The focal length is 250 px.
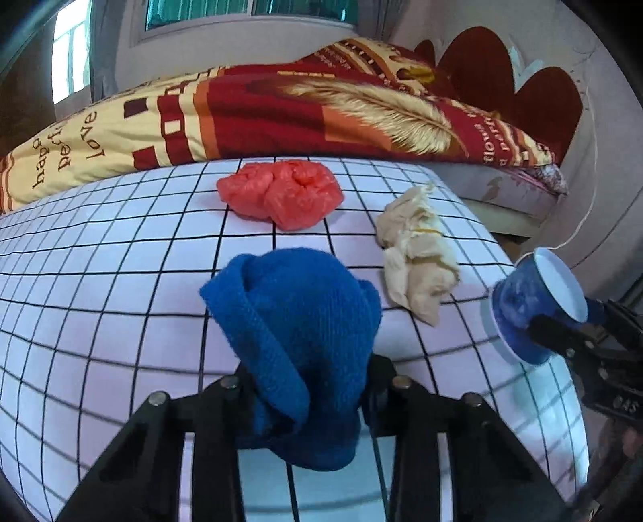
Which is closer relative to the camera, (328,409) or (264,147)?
(328,409)

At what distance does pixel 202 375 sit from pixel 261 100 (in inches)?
13.70

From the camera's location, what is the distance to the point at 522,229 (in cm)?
61.1

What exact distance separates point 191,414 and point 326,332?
0.056 metres

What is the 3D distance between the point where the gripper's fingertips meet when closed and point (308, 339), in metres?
0.050

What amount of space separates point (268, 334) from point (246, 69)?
815 millimetres

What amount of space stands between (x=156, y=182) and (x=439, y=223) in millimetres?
316

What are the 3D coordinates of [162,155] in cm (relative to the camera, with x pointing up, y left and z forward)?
(17.5, 22.4, 28.0)

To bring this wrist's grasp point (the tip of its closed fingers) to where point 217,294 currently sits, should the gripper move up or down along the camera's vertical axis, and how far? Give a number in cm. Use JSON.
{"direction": "up", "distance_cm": 2.7}

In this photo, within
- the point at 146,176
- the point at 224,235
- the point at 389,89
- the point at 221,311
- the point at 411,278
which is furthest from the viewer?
the point at 389,89

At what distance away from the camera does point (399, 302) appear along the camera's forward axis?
6.07 inches

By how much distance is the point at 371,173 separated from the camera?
0.987 feet

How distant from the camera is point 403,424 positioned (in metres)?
0.062

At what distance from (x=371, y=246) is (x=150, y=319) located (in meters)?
0.180

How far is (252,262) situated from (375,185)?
0.759ft

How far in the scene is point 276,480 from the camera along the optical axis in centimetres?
8.8

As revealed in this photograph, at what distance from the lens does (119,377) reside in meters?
0.107

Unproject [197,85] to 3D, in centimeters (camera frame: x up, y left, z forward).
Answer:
(31.3, 19.3, 28.4)

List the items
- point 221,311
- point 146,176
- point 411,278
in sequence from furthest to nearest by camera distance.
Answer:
point 146,176 → point 411,278 → point 221,311

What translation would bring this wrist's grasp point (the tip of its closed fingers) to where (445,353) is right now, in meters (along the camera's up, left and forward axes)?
(-0.019, -0.088, 0.011)

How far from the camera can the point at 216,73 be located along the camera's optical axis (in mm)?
484

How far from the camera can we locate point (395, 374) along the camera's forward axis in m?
0.087

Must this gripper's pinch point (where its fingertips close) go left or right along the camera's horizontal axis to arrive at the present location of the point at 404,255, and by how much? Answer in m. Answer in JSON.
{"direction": "right", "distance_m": 0.059}

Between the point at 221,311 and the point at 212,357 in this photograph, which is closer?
the point at 221,311

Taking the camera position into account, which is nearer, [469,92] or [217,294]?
[217,294]

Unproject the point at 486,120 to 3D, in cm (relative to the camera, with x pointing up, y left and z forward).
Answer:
(35.8, -40.1, 38.1)

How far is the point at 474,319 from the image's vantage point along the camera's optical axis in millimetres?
161
